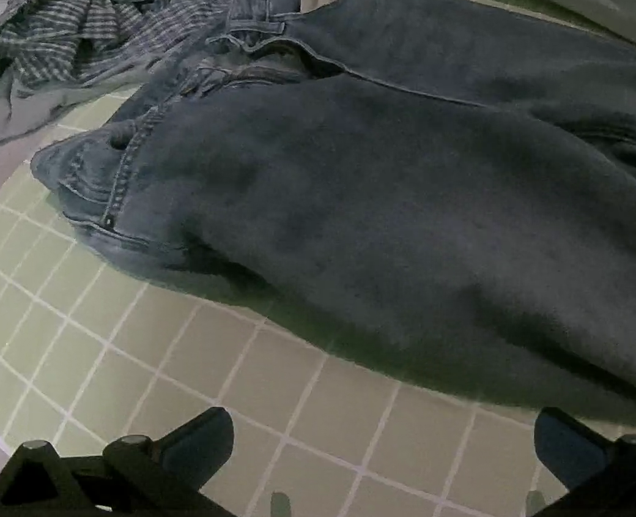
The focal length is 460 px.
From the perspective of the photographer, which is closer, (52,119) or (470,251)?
(470,251)

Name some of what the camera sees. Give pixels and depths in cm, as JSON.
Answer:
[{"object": "green checked mat", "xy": [151, 348], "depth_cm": 23.0}]

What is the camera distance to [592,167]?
0.23 metres

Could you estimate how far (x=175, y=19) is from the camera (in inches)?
16.15

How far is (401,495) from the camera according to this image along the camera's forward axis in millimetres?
176

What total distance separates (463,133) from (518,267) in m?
0.09

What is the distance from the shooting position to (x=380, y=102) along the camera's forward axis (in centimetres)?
28.0

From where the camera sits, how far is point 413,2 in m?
0.39

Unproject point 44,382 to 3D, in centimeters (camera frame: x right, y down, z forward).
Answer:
(-16.1, 6.4, 22.5)

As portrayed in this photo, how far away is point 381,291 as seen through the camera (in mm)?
209

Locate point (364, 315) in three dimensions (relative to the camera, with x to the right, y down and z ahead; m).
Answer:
(0.021, 0.025, 0.204)

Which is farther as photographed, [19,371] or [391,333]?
[19,371]

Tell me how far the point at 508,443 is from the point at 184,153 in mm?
223

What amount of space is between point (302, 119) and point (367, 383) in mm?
160

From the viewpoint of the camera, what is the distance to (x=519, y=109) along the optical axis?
0.28 meters

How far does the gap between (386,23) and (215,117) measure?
0.663 ft

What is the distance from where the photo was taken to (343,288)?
210 mm

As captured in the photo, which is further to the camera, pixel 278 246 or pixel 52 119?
pixel 52 119
